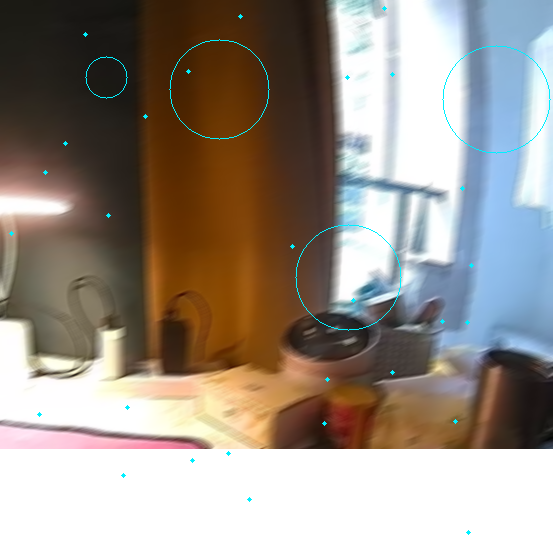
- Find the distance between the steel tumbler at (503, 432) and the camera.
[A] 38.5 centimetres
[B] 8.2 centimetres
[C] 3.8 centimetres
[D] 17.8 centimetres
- A
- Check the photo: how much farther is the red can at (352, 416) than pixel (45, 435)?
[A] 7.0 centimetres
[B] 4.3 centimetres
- A
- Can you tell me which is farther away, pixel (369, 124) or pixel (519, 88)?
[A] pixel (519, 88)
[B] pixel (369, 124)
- B
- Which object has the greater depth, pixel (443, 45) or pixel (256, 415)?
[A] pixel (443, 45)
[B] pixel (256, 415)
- A
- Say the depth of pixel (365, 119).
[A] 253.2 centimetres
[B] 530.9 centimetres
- A
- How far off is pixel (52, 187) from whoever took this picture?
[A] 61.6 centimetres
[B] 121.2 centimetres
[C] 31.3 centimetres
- A
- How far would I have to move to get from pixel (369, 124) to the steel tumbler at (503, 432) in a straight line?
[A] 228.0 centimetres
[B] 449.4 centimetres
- A
